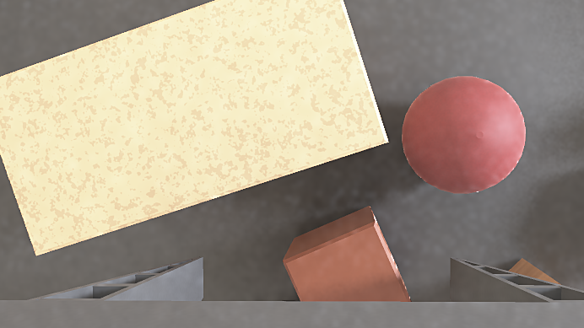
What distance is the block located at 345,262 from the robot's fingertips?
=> 1.2 centimeters.
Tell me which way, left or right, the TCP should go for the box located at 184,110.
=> The answer is left.
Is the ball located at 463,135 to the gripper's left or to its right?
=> For the ball located at 463,135, it's right.
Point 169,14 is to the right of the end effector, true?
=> No
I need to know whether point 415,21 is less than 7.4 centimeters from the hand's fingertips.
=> No
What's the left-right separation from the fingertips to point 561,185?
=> Roughly 9.1 centimeters to the right for point 561,185.
